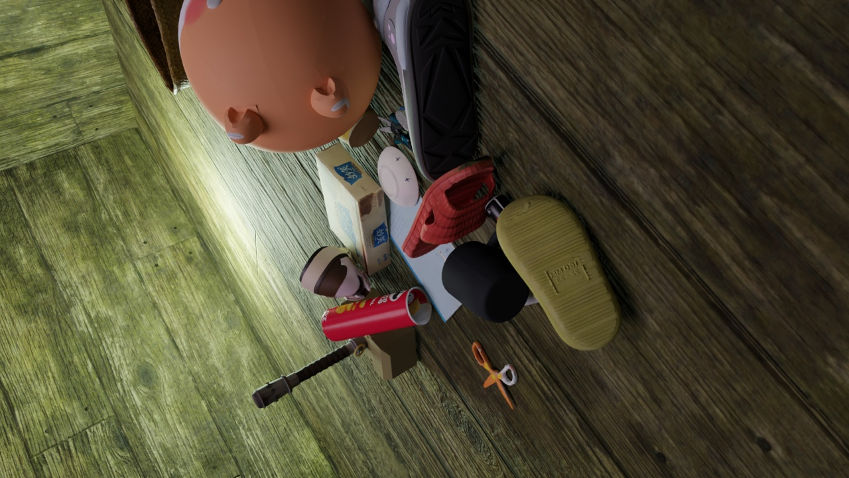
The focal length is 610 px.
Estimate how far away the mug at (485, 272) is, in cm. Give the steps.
Edges: (461, 244), (507, 321)
Actual span across the line of sight ≈ 11.9 cm
Span in pixels = √((507 − 461)² + (321 − 244)²) = 90 px
Distance = focal length × actual span ÷ span in pixels = 610 × 11.9 ÷ 90 = 80.7 cm
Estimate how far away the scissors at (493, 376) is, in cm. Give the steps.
Edges: (473, 342), (512, 409)
Actual span across the line of sight ≈ 12.8 cm
Span in pixels = √((512 − 473)² + (409 − 342)²) = 78 px
Distance = focal length × actual span ÷ span in pixels = 610 × 12.8 ÷ 78 = 100.1 cm
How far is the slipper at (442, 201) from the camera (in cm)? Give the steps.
Edges: (490, 157), (407, 255)
Actual span across the line of sight ≈ 17.2 cm
Span in pixels = √((490 − 407)² + (255 − 157)²) = 128 px
Distance = focal length × actual span ÷ span in pixels = 610 × 17.2 ÷ 128 = 82.0 cm
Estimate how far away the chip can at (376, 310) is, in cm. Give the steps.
Edges: (322, 329), (431, 304)
Actual span across the line of sight ≈ 21.1 cm
Span in pixels = √((431 − 322)² + (329 − 304)²) = 112 px
Distance = focal length × actual span ÷ span in pixels = 610 × 21.1 ÷ 112 = 114.9 cm
